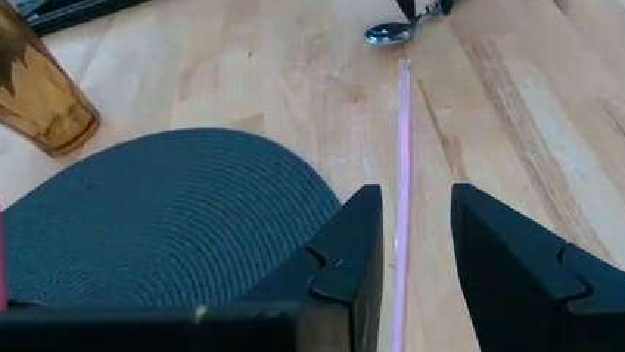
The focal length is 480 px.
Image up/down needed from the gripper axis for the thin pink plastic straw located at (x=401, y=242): down
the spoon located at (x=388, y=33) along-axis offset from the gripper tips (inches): 13.9
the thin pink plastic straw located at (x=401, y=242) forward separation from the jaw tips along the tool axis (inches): 6.7
